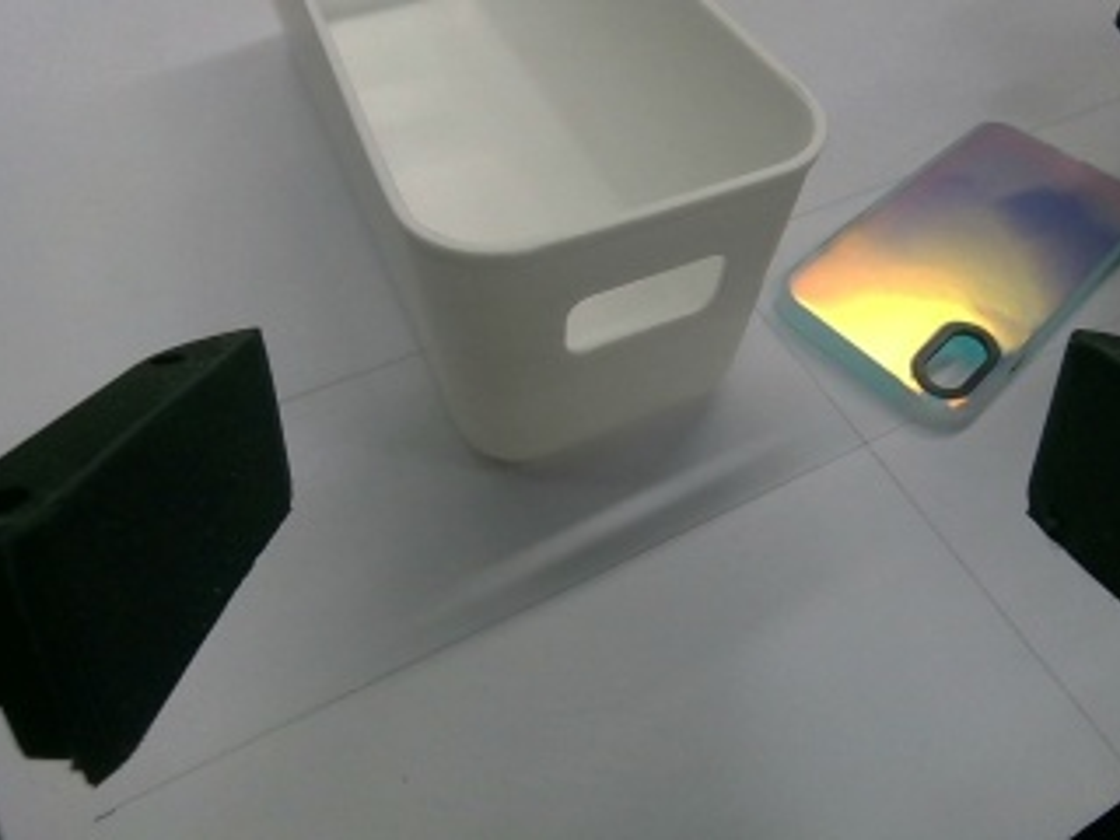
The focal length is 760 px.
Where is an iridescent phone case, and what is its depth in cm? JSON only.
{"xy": [950, 274], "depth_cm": 26.1}
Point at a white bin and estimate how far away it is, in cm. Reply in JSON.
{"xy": [579, 138], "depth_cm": 29.7}
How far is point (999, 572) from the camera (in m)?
0.212
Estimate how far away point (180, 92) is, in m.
0.314
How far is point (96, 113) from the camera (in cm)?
30.4
